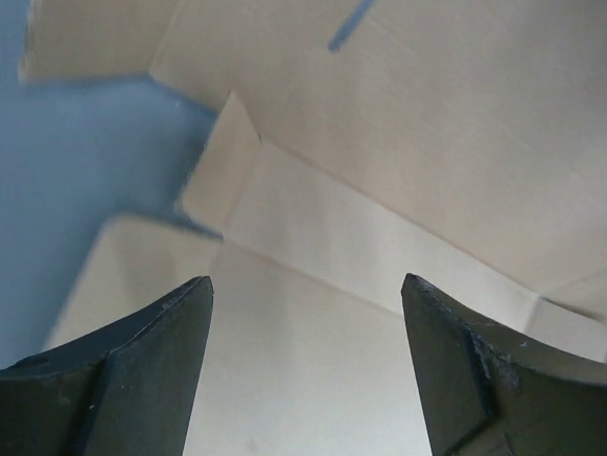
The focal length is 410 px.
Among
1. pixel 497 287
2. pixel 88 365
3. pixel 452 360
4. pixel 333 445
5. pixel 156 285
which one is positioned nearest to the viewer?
pixel 88 365

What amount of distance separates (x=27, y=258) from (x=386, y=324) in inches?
8.16

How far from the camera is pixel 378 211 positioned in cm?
28.0

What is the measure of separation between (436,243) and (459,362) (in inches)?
8.75

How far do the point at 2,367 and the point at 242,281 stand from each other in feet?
0.37

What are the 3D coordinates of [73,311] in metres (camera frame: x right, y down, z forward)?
(-0.104, 0.037, 0.182)

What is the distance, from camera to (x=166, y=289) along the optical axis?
0.668 feet

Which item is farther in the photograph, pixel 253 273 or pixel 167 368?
pixel 253 273

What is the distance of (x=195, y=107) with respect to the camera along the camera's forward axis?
0.22m

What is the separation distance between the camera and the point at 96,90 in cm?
19.7

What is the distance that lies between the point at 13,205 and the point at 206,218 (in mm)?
85

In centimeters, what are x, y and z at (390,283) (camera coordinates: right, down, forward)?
(5.9, 3.8, 27.8)

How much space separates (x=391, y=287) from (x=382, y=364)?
0.05m

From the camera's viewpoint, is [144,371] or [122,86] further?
[122,86]

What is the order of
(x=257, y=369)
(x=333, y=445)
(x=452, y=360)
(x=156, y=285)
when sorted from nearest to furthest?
(x=452, y=360)
(x=156, y=285)
(x=257, y=369)
(x=333, y=445)

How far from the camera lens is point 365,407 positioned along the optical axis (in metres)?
0.26

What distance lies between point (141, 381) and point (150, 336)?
0.01m

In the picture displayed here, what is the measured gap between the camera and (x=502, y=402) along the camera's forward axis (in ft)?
0.24

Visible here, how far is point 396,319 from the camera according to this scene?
0.28 m

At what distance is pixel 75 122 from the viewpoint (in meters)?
0.19

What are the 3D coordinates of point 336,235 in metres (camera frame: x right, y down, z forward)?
(0.021, 0.005, 0.260)

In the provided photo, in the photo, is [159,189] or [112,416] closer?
[112,416]

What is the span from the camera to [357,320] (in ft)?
0.86
